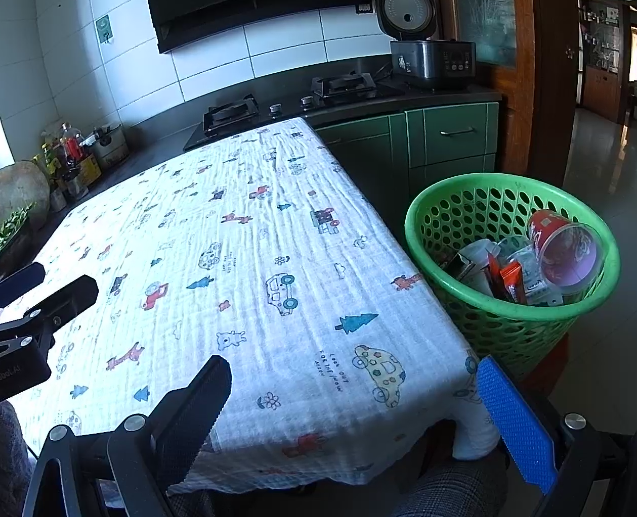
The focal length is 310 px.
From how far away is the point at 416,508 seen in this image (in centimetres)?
21.3

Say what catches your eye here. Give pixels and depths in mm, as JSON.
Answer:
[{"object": "red paper cup", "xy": [563, 248], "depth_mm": 282}, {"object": "green perforated basket", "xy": [474, 210], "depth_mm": 425}, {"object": "rice cooker", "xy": [424, 49], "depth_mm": 827}, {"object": "table", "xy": [252, 256], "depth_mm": 328}]

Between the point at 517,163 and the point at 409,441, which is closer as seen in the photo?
the point at 409,441

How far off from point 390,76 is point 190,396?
1456 millimetres

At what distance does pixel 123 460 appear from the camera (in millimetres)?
51

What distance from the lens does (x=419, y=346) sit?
203mm

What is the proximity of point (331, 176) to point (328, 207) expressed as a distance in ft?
0.289

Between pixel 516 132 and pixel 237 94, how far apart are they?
115.1 centimetres

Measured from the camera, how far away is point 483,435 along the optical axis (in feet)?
0.708

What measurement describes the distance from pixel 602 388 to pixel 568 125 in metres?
1.018

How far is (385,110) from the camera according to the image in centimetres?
87.9

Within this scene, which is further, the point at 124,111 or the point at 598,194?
the point at 598,194

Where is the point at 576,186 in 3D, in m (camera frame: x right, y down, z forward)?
(1.834, -0.553, 1.636)

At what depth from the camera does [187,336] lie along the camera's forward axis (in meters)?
0.257

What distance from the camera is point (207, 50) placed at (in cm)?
106.1

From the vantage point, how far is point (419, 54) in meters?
0.858

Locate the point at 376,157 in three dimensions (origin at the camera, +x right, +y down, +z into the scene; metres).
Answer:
(0.184, -0.330, 0.968)

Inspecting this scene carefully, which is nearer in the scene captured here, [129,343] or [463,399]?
[463,399]
